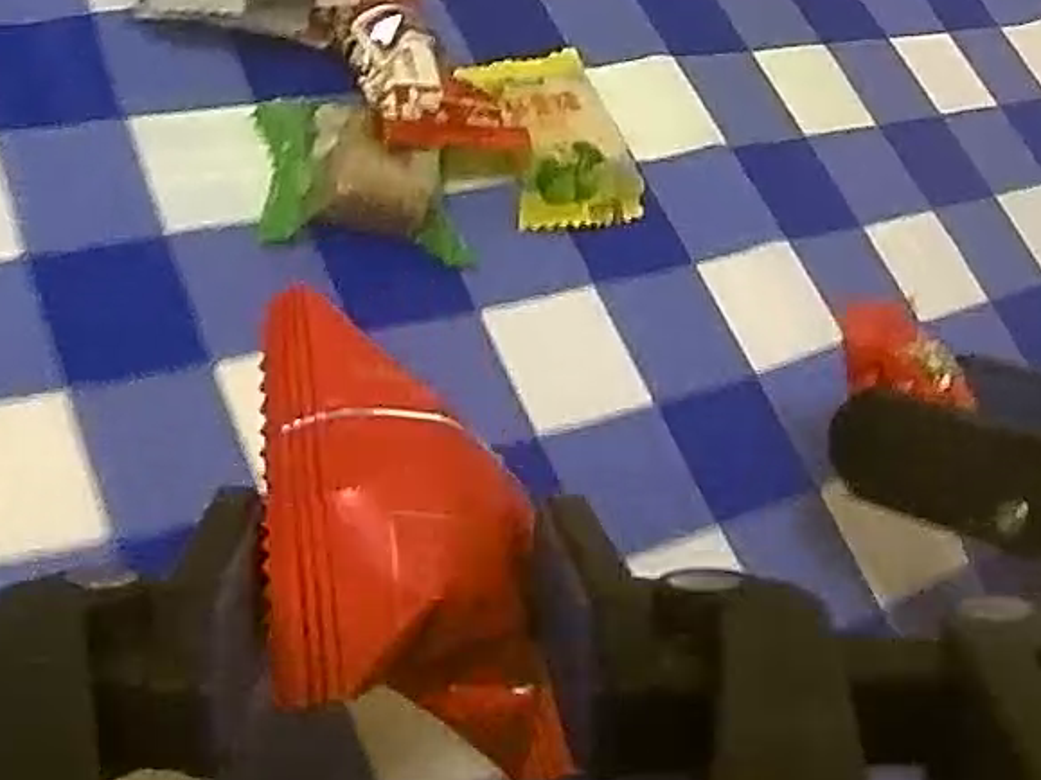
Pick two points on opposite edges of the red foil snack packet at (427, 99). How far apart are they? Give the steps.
Real size ≈ 3.8 cm
Endpoints: (355, 9), (468, 151)
Size in pixels = √((468 - 355)² + (151 - 9)²) = 181 px
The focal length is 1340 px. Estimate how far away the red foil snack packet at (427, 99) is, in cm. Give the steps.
Depth = focal length · real size / size in pixels = 1340 · 3.8 / 181 = 28.1 cm
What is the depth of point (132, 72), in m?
0.267
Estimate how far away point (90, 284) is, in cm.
23.5
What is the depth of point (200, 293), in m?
0.241
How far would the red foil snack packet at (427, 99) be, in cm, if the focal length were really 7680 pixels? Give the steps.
Depth = focal length · real size / size in pixels = 7680 · 3.8 / 181 = 161.2 cm
